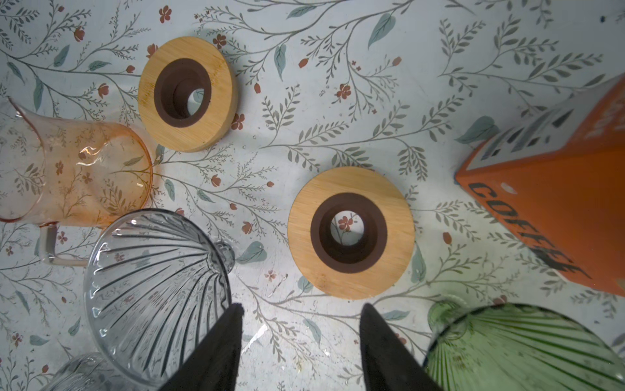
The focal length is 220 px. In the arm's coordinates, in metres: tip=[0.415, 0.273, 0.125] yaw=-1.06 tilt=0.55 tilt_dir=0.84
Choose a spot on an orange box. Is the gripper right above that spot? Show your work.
Orange box: at (545, 174)
Where the gripper would land: (319, 262)
Offset right in the image ≈ 0.120 m
Offset up in the image ≈ 0.059 m
Image right, in the arm's axes = (cos(yaw), sin(yaw)) = (cos(-1.06), sin(-1.06)) = (0.489, -0.872)
Image up, in the arm's axes = (-sin(yaw), cos(yaw)) = (0.872, 0.489)
Move = offset right · image right + offset up · image up = 0.120 · (0.489, -0.872) + 0.059 · (0.872, 0.489) = (0.110, -0.076) m
Target = tip + move = (0.415, 0.273) + (0.110, -0.076) = (0.525, 0.197) m
Distance to move = √(0.110² + (-0.076)²) = 0.134 m
Lined up (within 0.02 m)? 0.134 ≥ 0.02, so no
